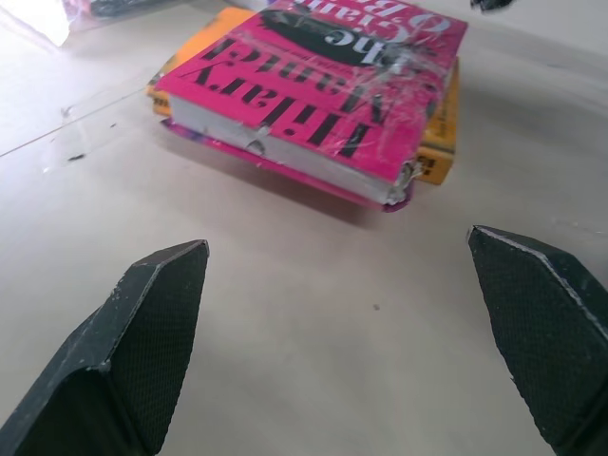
Find out if the spot at column 316, row 135 is farther than 100 millimetres from the camera
(A) No
(B) Yes
B
Need depth of the spot at column 147, row 275 from the camera.
(A) 141 millimetres
(B) 70 millimetres
(C) 567 millimetres
(D) 282 millimetres
B
between the spot at column 376, row 169 and the spot at column 278, row 49 which is further from camera
(A) the spot at column 376, row 169
(B) the spot at column 278, row 49
B
Can you measure the spot at column 122, row 19 to the spot at column 147, row 275?
(A) 555 millimetres
(B) 905 millimetres
(C) 340 millimetres
C
Which of the spot at column 259, row 145 or the spot at column 122, row 19 is the shorter distance from the camera?
(A) the spot at column 259, row 145
(B) the spot at column 122, row 19
A
Guess how far the spot at column 267, row 88 is from the lens.
(A) 204 millimetres
(B) 119 millimetres
(C) 40 millimetres
(D) 69 millimetres
A
What's the spatial distance between the spot at column 316, row 135 and the spot at column 376, row 169?
(A) 35 millimetres
(B) 69 millimetres
A
